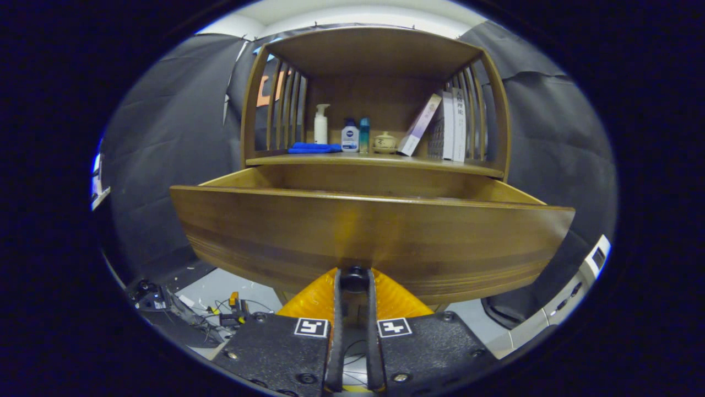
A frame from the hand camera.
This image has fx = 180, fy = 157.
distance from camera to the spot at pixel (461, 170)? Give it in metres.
about 0.276 metres
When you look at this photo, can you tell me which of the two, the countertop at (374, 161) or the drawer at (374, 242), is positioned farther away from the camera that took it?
the countertop
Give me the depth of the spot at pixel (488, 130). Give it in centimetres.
about 31.2 centimetres
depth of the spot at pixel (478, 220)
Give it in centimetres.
about 12.1 centimetres
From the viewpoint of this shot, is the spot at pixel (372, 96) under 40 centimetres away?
no
